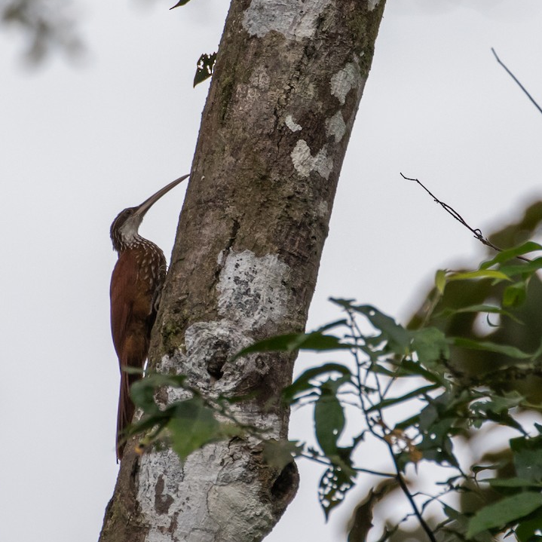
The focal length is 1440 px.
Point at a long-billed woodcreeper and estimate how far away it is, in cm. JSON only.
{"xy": [134, 299], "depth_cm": 147.4}
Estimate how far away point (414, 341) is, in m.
0.69
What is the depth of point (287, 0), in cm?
94.1
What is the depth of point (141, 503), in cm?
85.3
